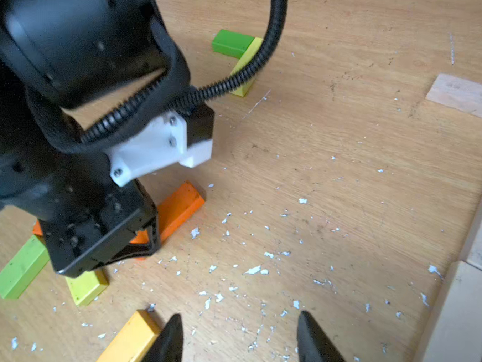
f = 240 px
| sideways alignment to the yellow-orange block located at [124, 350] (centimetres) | 9.6 to the left |
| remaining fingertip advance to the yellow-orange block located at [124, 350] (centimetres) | 6.4 |
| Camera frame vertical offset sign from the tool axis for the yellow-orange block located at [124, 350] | down |
